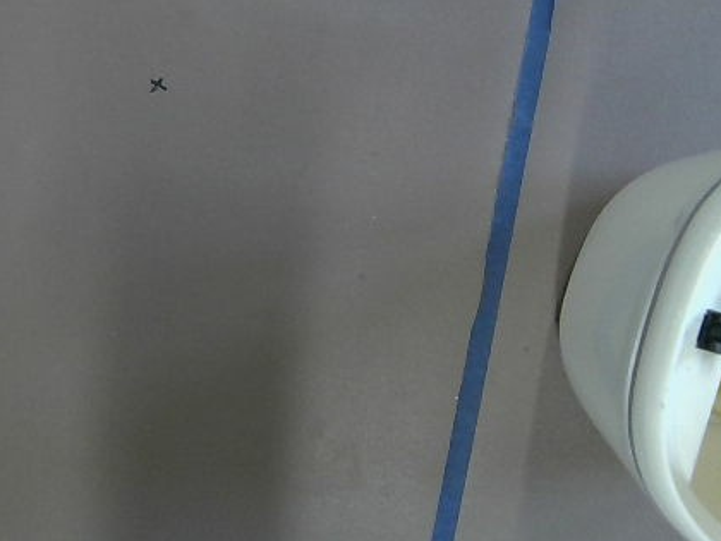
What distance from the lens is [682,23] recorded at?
352 mm

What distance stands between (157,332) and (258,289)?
2.06 inches

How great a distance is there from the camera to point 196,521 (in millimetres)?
381

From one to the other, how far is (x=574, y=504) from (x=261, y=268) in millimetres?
179

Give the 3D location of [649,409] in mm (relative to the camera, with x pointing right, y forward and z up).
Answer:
(82, 235, -39)

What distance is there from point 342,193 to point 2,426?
7.78 inches

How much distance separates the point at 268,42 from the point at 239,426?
0.588ft

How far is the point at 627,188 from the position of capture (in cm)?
33.5

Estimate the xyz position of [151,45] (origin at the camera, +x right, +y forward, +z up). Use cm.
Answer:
(-9.6, 35.6, 10.4)

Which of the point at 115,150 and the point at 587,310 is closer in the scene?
the point at 587,310

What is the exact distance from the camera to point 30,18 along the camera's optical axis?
355mm

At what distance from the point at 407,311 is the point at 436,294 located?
0.051ft

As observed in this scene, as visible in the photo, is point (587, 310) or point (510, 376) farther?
point (510, 376)

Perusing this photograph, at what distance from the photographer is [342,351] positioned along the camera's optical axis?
37.1 cm

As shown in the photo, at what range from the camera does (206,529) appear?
1.251ft

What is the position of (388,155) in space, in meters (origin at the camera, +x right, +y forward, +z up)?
(0.013, 0.360, 0.052)

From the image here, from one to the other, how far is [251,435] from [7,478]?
120 mm

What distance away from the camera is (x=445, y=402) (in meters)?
0.373

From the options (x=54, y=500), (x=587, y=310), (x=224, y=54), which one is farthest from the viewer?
(x=54, y=500)

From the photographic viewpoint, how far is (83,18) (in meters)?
0.354

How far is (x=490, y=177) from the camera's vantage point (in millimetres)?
361

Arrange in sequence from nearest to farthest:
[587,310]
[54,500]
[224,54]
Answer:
1. [587,310]
2. [224,54]
3. [54,500]
